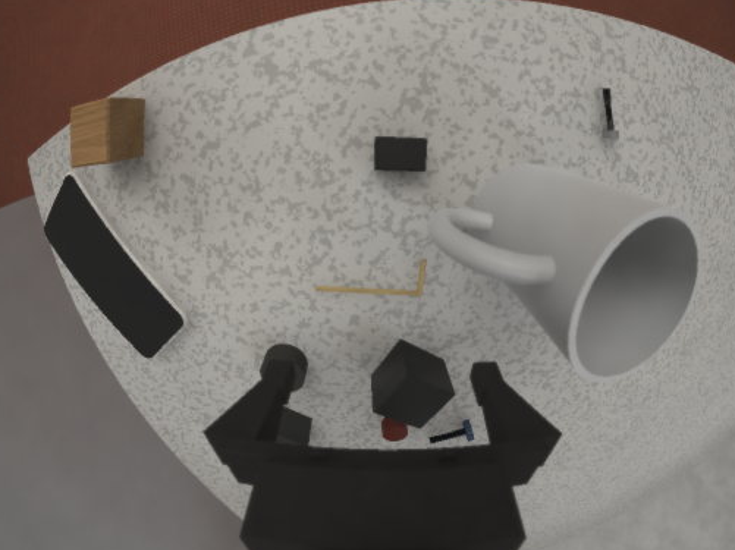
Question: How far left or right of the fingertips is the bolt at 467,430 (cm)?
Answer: Right: 6.7 centimeters

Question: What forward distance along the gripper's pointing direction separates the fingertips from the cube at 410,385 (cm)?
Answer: About 3.9 centimeters

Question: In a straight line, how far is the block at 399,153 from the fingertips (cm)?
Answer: About 10.0 centimeters

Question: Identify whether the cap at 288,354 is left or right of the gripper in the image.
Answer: Left

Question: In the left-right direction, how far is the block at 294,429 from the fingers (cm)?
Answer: Left: 7.0 centimeters

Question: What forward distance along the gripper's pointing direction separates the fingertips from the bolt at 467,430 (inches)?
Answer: About 2.5 inches

